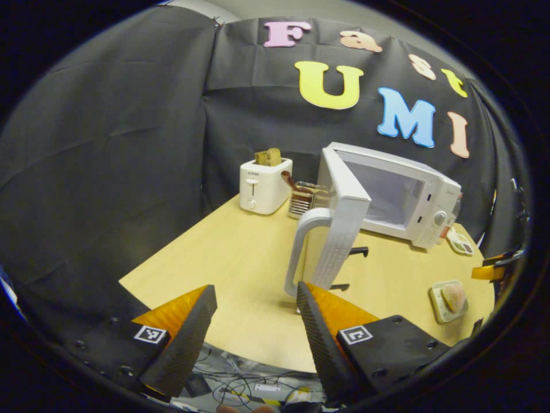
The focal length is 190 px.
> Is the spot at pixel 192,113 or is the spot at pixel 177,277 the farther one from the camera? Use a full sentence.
Of the spot at pixel 192,113 and the spot at pixel 177,277, the more remote from the camera is the spot at pixel 192,113.
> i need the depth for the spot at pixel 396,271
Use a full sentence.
From the viewpoint of this photo, the spot at pixel 396,271 is 15.4 inches away.
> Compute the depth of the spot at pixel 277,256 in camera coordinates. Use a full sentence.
Along the camera's viewing axis, the spot at pixel 277,256 is 17.5 inches out.
